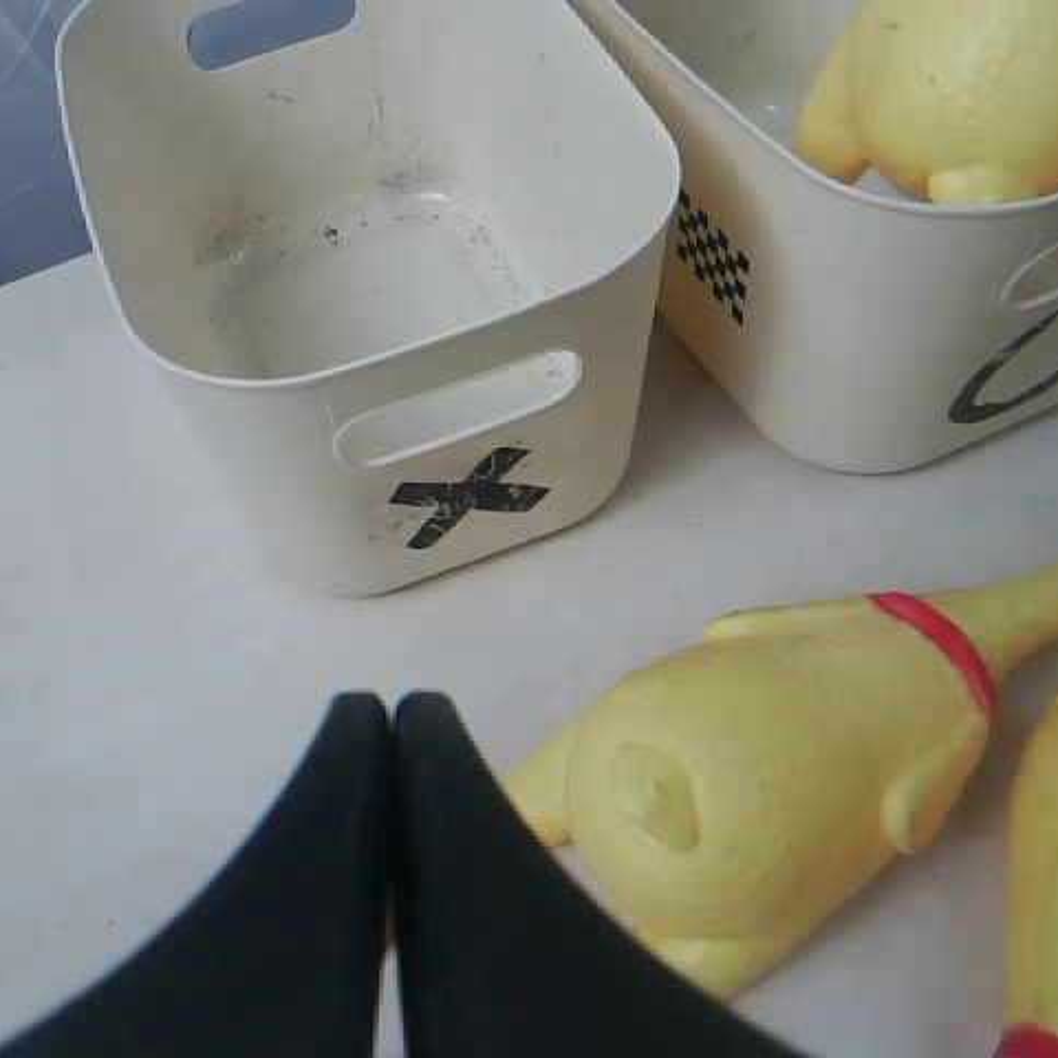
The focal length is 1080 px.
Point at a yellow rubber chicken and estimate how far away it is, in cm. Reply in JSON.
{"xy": [741, 783], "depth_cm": 28.7}
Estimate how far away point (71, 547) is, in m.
0.453
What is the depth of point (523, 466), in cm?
37.0
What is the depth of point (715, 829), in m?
0.285
